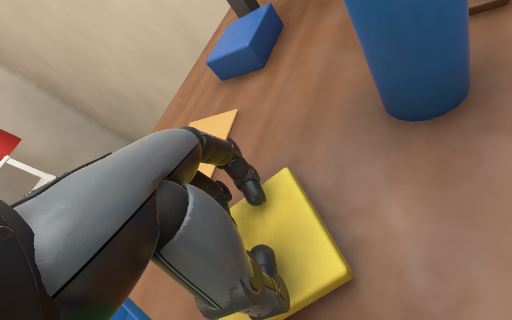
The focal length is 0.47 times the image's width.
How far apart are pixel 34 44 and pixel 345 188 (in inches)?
85.94

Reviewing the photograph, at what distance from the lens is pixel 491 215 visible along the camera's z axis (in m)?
0.12

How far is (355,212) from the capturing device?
0.522 feet

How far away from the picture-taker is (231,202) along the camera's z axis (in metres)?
0.23

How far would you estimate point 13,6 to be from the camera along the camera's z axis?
4.257 ft

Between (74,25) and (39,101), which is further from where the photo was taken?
(39,101)

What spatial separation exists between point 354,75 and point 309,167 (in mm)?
99

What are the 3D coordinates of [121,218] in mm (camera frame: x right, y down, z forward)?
(-35, 15, 64)

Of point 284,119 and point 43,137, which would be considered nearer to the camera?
point 284,119

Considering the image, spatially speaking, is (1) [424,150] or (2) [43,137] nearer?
(1) [424,150]

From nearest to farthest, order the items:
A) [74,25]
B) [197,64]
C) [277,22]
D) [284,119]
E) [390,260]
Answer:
[390,260] → [284,119] → [277,22] → [197,64] → [74,25]

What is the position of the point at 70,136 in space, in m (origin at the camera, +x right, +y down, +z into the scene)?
(-1.820, -0.231, 2.426)

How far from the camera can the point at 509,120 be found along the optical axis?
136mm

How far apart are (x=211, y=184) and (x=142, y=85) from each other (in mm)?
1611

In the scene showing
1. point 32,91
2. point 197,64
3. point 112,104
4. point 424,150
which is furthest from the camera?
point 32,91

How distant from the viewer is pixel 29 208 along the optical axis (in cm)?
5.9

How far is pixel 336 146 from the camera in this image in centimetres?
19.6

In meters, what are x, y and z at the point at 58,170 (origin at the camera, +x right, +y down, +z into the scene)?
(-1.885, 0.100, 2.360)

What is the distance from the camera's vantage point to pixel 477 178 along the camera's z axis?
131 millimetres

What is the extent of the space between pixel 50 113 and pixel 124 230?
297.2cm

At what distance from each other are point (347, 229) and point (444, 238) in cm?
4.9

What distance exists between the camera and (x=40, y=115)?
226.0 cm

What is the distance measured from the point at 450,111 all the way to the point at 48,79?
269.2cm
